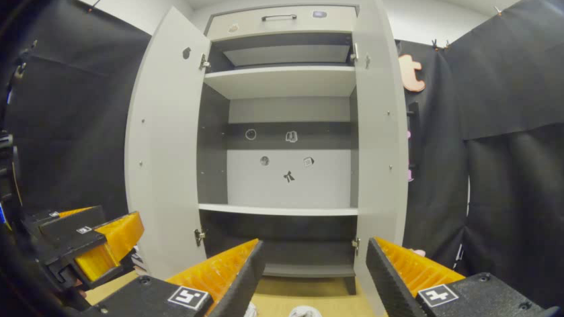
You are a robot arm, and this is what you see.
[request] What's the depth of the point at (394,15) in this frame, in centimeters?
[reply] About 112.4 centimeters from the camera.
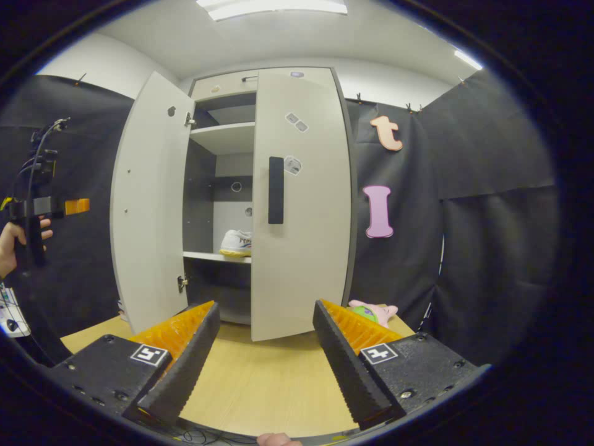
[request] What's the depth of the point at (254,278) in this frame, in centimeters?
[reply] About 40.2 centimeters from the camera.
